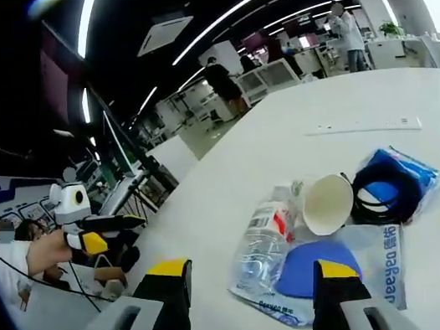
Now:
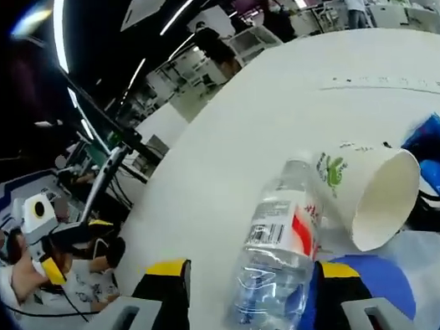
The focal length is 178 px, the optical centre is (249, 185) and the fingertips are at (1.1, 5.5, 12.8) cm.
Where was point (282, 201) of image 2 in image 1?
[268, 207]
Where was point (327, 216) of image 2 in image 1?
[298, 218]
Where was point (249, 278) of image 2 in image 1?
[246, 257]
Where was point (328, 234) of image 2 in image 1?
[299, 228]
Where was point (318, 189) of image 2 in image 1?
[291, 201]
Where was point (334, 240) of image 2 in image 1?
[303, 232]
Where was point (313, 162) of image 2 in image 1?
[290, 186]
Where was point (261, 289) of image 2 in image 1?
[254, 264]
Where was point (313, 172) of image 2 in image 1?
[289, 192]
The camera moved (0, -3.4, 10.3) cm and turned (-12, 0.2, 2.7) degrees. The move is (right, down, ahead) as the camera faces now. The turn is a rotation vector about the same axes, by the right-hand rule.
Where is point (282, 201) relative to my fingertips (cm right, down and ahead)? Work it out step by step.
Same point in image 1: (268, 207)
Lens distortion: small
Corrected for the turn = (268, 207) rotated by (12, -0.2, -2.7) degrees = (267, 169)
Shift in y = 169 - 201 = -32 px
Pixels from centre = 169 - 185 = -16 px
Depth = (focal length * move down - pixels from centre * move ahead) / shift = (178 * (-3.4) - (-16) * 10.3) / (-32) = (-605.2 - (-164.8)) / (-32) = -440.4 / (-32) = 13.8 cm
Right of the camera = (x - centre x) * depth / focal length = (282 - 249) * 13.8 / 178 = 2.6 cm
Down from the camera = (y - centre y) * depth / focal length = (201 - 185) * 13.8 / 178 = 1.2 cm
Offset = (right, down, depth) - fingertips = (2.6, 1.2, 13.8) - (1.1, 5.5, 12.8) = (1.5, -4.3, 1.0) cm
Would closing now pinch that exact spot? no
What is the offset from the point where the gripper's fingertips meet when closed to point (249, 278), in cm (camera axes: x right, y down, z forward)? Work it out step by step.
Same point in image 1: (246, 257)
Lens distortion: large, but it has little effect on this depth
Corrected for the turn = (246, 257) rotated by (12, -0.2, -2.7) degrees = (248, 217)
Shift in y = 217 - 278 = -61 px
Pixels from centre = 217 - 185 = 32 px
Depth = (focal length * move down - pixels from centre * move ahead) / shift = (178 * (-3.4) - 32 * 10.3) / (-61) = (-605.2 - 329.6) / (-61) = -934.8 / (-61) = 15.3 cm
Right of the camera ~ 0.0 cm
Down from the camera ~ 8.9 cm
Offset = (right, down, depth) - fingertips = (0.0, 8.9, 15.3) - (1.1, 5.5, 12.8) = (-1.1, 3.4, 2.5) cm
Would closing now pinch that exact spot? no
